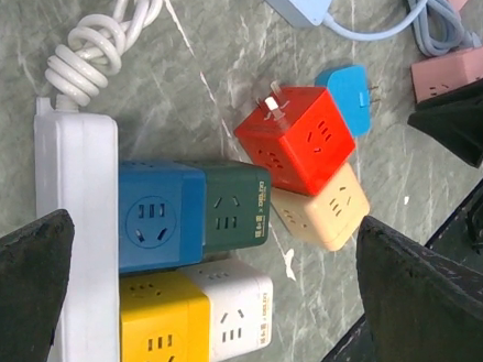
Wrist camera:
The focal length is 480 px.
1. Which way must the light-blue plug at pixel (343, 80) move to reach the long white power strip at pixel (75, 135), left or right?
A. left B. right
A.
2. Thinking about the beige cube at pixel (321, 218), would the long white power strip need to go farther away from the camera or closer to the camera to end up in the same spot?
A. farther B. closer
A.
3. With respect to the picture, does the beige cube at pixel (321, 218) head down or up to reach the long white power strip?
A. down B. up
B.
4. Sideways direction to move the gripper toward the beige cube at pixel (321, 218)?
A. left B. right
B.
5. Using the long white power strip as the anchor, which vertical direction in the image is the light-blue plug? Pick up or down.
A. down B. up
B.
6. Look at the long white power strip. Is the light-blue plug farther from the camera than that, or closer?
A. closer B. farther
B.
